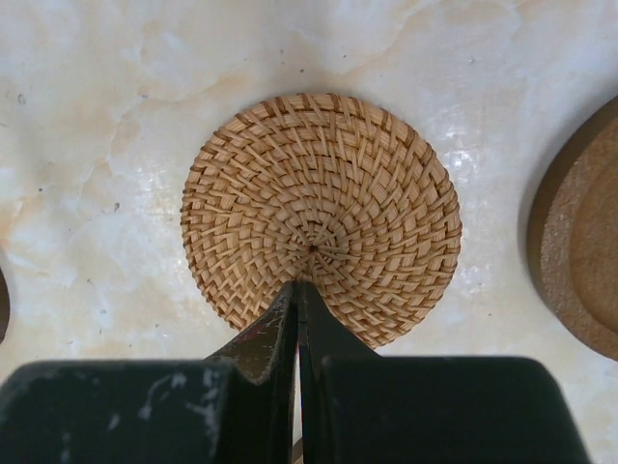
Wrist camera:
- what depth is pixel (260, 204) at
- 0.137m
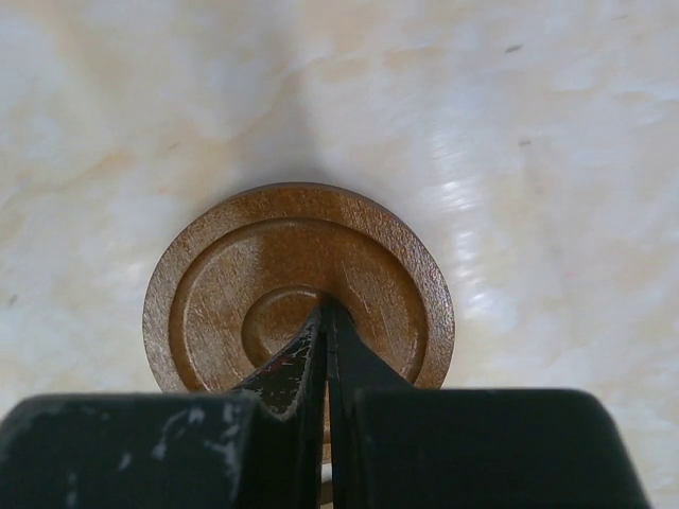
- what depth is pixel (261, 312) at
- 0.150m
